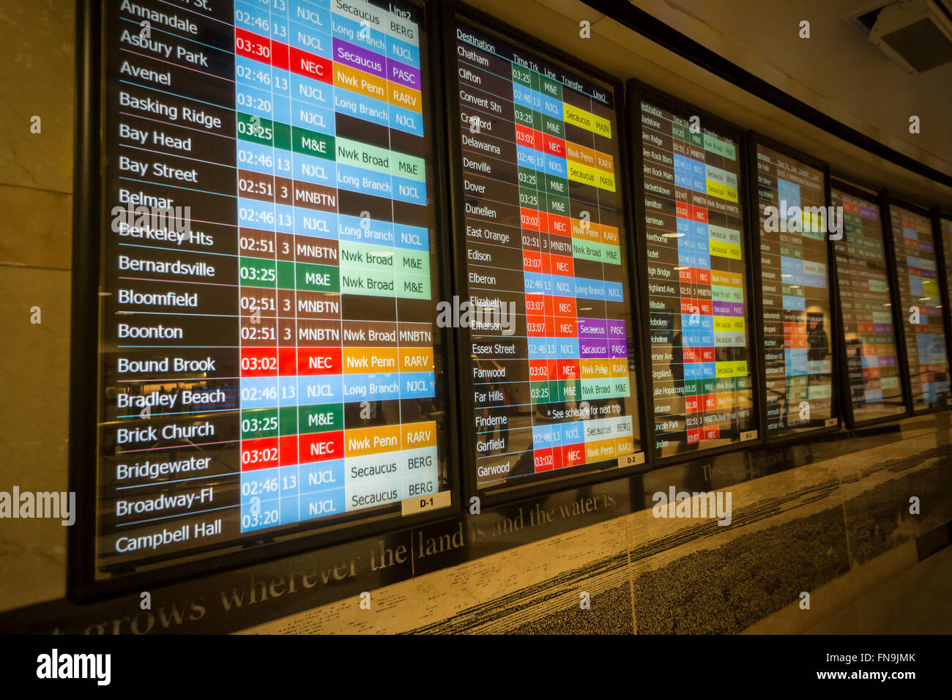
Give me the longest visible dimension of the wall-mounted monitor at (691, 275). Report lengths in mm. Roughly 1052 mm.
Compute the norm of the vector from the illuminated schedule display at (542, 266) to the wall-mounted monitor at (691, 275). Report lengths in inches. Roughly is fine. Roughly 24 in.
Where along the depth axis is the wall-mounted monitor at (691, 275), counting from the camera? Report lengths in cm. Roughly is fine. Roughly 193 cm.
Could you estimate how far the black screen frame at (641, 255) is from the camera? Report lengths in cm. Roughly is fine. Roughly 176 cm.
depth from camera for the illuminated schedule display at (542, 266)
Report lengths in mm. Roughly 1560 mm.
